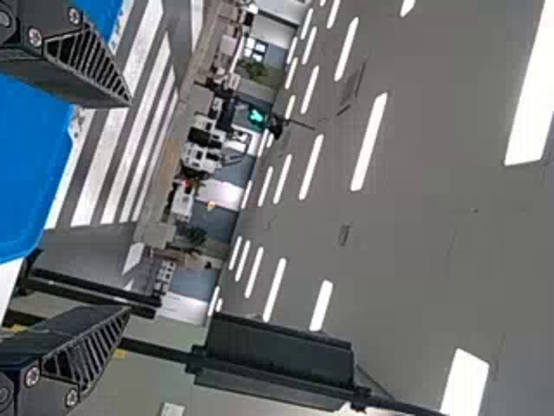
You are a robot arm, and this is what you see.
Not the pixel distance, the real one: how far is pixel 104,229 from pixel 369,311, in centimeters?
About 285.1 centimeters.

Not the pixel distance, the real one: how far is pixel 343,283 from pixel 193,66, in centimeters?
About 450.8 centimeters.

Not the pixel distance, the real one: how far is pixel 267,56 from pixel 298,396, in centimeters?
About 926.4 centimeters.

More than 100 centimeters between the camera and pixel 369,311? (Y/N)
Y.

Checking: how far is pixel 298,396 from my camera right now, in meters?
About 1.668 meters.

